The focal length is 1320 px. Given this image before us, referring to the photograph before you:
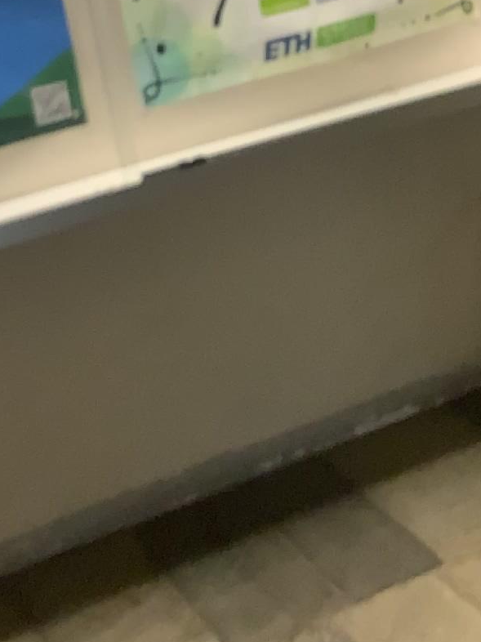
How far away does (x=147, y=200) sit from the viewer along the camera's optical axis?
8.97ft

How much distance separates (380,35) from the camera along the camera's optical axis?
283cm

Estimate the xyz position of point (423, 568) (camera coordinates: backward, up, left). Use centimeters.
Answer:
(-261, -47, -35)

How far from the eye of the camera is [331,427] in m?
3.12

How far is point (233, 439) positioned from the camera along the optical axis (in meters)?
3.02

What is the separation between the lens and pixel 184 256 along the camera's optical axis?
2.84 m

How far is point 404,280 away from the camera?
10.1ft

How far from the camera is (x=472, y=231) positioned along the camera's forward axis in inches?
123

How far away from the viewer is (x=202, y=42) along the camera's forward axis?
2662mm

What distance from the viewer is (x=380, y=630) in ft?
8.09
